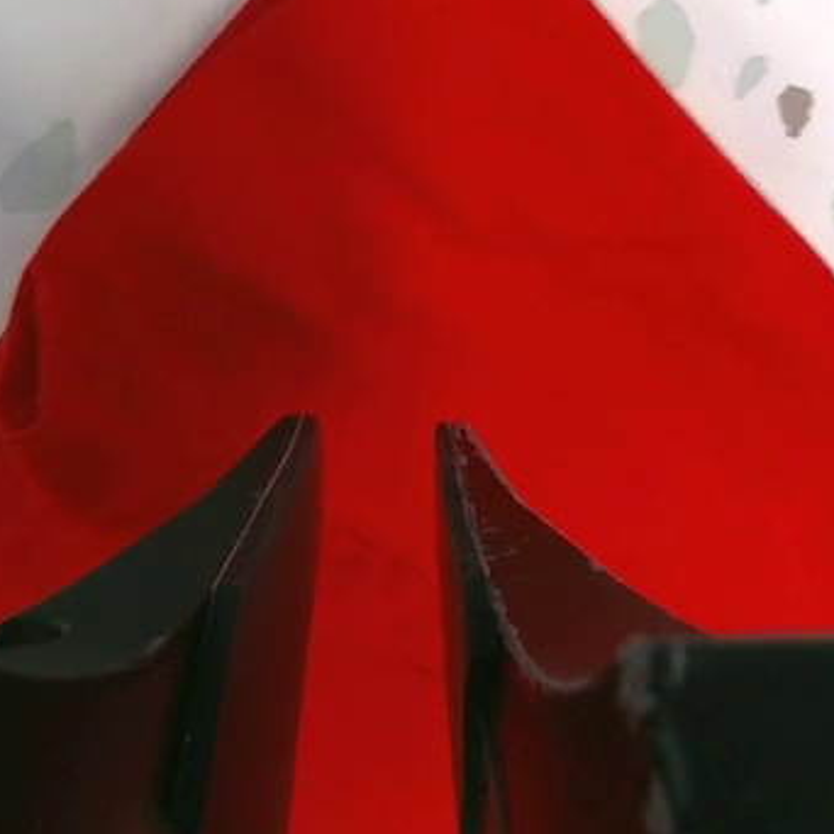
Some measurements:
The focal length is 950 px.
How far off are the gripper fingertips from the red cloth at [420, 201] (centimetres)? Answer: approximately 4.5 cm
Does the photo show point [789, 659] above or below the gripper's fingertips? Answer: below
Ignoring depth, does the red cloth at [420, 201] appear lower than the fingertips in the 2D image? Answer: no
